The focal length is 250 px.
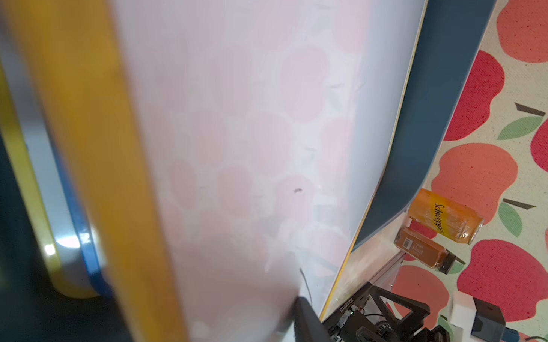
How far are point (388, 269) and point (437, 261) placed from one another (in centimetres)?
14.6

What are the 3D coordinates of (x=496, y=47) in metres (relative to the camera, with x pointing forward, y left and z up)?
(0.520, -0.429, 0.226)

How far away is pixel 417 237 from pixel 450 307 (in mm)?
277

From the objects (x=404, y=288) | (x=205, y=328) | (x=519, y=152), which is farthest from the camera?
(x=404, y=288)

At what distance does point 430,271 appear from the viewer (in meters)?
0.706

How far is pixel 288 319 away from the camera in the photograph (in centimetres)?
10.4

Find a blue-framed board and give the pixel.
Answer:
(81, 232)

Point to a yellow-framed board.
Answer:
(15, 140)

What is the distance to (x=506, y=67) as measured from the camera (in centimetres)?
51.6

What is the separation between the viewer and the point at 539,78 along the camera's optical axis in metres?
0.490

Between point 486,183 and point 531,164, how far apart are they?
7.7cm

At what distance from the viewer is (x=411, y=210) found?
54.2 cm

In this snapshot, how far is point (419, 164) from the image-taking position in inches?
10.68

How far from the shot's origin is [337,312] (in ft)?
1.677

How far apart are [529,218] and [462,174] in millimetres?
130

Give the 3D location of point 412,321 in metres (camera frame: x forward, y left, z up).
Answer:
(0.396, -0.203, -0.209)

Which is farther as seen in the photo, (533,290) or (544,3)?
(533,290)

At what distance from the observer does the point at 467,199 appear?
60.8 centimetres

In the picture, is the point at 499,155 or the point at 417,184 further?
the point at 499,155
